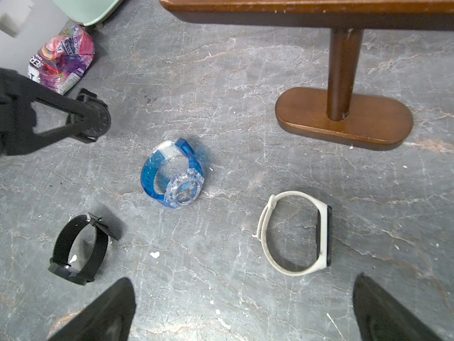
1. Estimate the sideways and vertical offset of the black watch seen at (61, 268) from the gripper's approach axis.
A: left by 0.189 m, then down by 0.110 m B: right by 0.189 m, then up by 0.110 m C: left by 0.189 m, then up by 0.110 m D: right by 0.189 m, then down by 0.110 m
A
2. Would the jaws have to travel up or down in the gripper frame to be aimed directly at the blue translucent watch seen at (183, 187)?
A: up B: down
B
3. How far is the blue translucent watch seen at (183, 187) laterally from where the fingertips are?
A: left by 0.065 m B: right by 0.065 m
A
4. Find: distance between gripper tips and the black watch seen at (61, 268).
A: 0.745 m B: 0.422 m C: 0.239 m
C
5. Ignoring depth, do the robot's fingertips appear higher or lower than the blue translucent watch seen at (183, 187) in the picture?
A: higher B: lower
B
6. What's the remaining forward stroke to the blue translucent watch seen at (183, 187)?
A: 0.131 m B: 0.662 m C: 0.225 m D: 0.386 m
A
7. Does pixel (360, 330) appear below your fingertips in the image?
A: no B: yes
B
